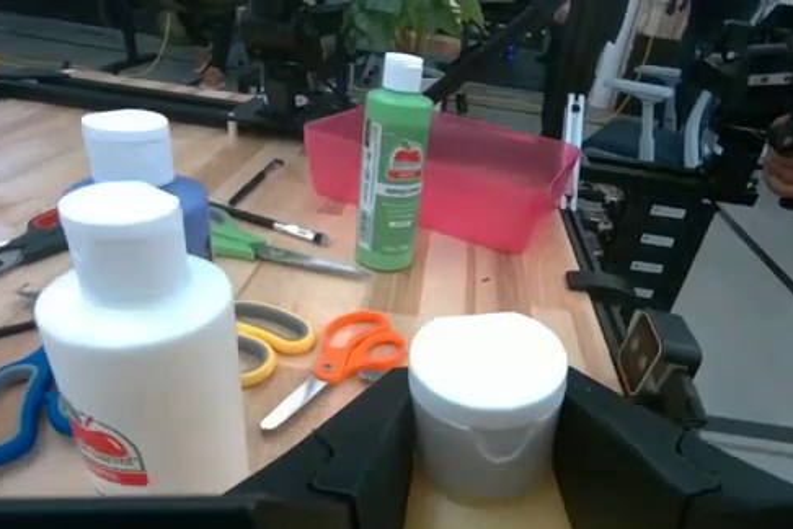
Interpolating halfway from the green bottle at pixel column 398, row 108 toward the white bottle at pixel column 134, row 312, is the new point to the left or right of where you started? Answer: left
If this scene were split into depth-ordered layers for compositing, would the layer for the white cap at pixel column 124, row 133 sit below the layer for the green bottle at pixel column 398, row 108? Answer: no
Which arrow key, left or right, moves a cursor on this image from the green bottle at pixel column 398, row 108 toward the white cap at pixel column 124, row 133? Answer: left
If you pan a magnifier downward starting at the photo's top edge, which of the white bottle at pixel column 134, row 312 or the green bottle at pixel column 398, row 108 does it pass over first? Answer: the green bottle
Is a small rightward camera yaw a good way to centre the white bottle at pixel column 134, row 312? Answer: no
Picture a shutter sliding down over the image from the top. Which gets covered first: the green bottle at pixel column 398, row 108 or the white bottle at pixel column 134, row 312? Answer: the green bottle
